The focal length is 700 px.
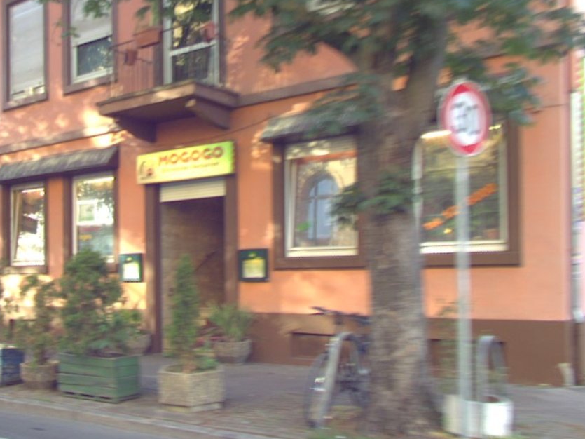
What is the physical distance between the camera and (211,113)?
11287mm

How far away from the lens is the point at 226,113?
11675mm

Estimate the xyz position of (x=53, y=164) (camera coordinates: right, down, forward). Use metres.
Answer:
(-4.72, -1.10, 13.39)

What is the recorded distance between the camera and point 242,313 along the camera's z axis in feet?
36.6

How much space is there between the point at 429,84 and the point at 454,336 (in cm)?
220

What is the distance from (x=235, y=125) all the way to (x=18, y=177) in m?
5.29

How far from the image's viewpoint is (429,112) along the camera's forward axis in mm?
6742

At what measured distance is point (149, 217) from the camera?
40.7 ft

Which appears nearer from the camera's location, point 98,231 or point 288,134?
point 288,134

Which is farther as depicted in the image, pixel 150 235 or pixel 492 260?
pixel 150 235

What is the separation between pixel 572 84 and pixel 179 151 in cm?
575

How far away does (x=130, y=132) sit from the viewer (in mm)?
12575

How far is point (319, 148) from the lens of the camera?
36.1ft

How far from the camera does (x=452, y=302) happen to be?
6627mm

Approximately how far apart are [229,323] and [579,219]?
4.96 m

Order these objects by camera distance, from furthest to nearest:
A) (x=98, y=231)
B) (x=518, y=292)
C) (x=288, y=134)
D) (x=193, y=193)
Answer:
(x=98, y=231), (x=193, y=193), (x=288, y=134), (x=518, y=292)

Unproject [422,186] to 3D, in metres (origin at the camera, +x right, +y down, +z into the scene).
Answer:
(1.09, -0.27, 6.58)

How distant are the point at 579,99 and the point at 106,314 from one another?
20.9ft

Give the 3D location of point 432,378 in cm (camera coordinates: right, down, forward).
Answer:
(122, 140, 663)

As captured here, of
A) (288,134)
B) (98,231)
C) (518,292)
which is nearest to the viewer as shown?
(518,292)

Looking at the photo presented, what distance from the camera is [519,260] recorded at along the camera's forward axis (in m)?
9.51

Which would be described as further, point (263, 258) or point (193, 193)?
point (193, 193)

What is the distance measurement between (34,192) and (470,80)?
11120 millimetres
